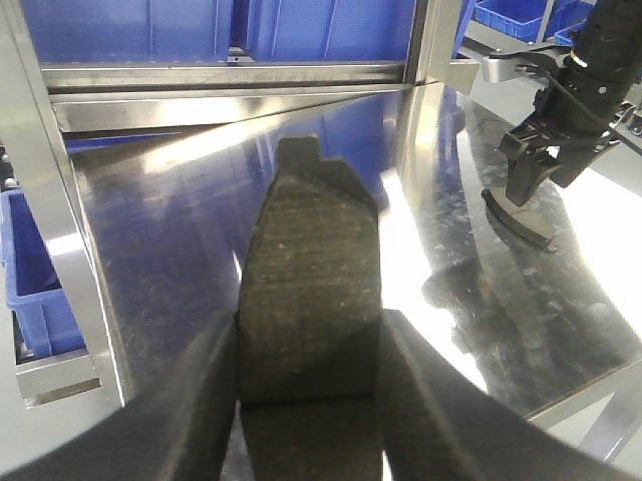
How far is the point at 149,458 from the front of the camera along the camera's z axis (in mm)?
62

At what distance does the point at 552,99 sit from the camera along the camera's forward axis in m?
0.446

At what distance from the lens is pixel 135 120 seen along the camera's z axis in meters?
0.669

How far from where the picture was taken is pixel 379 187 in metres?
0.602

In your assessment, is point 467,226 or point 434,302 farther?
point 467,226

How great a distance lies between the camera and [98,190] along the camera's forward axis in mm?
580

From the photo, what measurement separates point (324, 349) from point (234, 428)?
25.3 cm

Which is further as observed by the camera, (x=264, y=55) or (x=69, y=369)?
(x=69, y=369)

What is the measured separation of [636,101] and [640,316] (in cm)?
19.6

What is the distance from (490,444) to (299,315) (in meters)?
0.052

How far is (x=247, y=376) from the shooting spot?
4.37 inches

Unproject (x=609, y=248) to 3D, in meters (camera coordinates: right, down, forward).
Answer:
(0.317, 0.032, 0.529)

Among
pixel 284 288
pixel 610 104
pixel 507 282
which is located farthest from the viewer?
pixel 507 282

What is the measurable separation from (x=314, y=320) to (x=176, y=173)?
537mm

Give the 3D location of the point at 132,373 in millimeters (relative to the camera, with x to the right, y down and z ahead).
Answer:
(-135, 119, 382)

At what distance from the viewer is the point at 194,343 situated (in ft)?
0.330

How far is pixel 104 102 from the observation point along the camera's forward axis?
0.637 meters

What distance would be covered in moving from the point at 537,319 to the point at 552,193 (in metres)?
0.221

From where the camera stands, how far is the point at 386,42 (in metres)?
0.895

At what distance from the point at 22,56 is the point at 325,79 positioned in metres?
0.440

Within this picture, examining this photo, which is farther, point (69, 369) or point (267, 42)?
point (69, 369)

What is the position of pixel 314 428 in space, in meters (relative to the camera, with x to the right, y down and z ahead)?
(0.001, 0.049, 0.116)

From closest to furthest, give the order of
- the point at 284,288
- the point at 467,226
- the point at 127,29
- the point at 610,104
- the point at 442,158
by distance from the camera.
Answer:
1. the point at 284,288
2. the point at 610,104
3. the point at 467,226
4. the point at 442,158
5. the point at 127,29
